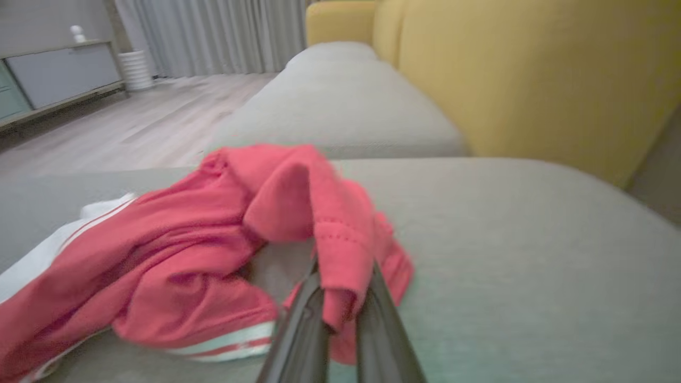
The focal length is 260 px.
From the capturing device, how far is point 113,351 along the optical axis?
0.481 ft

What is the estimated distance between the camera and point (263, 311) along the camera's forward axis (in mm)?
156

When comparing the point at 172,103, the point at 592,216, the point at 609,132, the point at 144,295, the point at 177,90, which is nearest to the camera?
the point at 144,295

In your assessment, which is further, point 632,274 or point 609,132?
point 609,132

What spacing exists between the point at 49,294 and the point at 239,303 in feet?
0.311

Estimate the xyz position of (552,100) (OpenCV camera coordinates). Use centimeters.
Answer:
(34.7, -18.4, 41.8)

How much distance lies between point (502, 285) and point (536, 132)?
402mm

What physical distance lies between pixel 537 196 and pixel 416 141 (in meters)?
0.269

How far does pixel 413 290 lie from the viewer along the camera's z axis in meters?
0.179

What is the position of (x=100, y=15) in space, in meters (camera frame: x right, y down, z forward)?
(-2.353, -1.934, 2.393)

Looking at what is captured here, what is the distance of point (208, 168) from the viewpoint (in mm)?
215

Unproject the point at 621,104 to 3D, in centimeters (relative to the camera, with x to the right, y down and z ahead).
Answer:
(46.4, -17.9, 40.8)

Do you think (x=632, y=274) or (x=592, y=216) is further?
(x=592, y=216)

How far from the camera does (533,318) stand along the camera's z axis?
0.537ft

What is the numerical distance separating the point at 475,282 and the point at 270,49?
144.31 inches

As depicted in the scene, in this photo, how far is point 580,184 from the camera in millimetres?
317

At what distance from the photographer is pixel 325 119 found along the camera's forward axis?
0.556 meters

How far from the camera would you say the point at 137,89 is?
2631mm

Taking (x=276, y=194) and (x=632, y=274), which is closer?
(x=276, y=194)

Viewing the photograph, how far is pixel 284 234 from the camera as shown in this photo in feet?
0.548

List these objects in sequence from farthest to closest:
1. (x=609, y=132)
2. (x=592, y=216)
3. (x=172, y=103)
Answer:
(x=172, y=103)
(x=609, y=132)
(x=592, y=216)

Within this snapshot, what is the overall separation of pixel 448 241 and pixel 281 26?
141.87 inches

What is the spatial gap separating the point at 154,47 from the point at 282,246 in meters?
4.111
